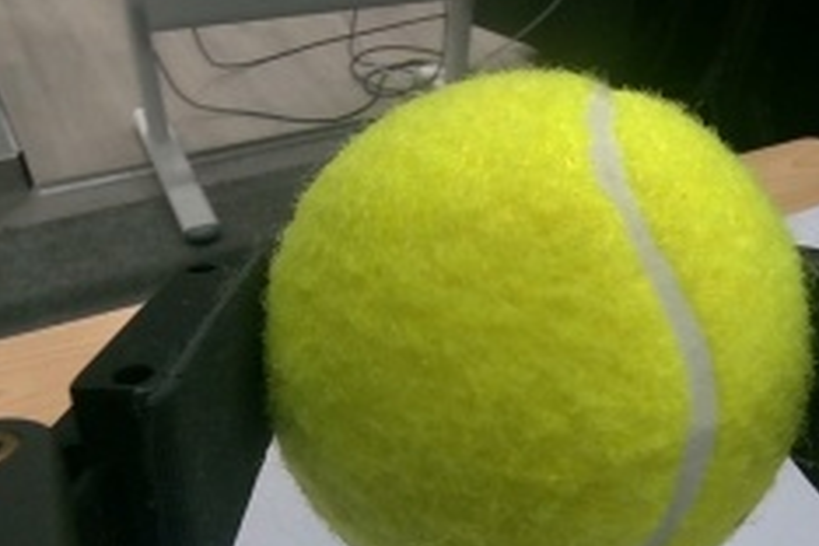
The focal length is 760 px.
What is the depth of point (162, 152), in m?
1.674
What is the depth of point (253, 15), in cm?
161.8
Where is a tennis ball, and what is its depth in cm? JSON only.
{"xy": [540, 320], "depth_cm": 7.7}
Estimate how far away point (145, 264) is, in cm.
146.8
